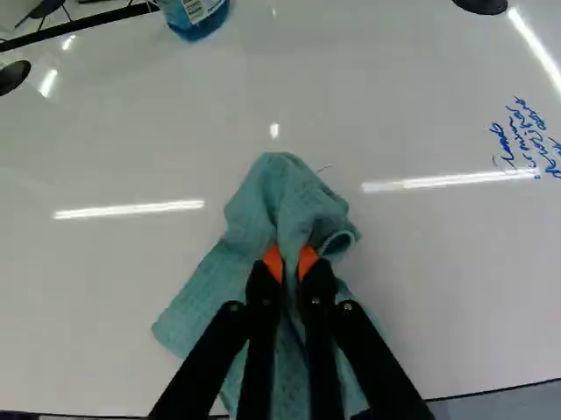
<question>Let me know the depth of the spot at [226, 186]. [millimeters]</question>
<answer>243 mm, roughly.</answer>
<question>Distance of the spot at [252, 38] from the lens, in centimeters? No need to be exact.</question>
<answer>It's 32 cm away.</answer>
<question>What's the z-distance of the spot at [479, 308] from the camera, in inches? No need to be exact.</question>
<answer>Approximately 7 in.</answer>
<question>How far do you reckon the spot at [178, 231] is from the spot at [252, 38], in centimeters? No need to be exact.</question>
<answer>The distance is about 32 cm.</answer>
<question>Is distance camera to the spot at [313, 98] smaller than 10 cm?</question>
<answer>No.</answer>
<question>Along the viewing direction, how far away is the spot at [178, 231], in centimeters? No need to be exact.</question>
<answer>I'd estimate 23 cm.</answer>
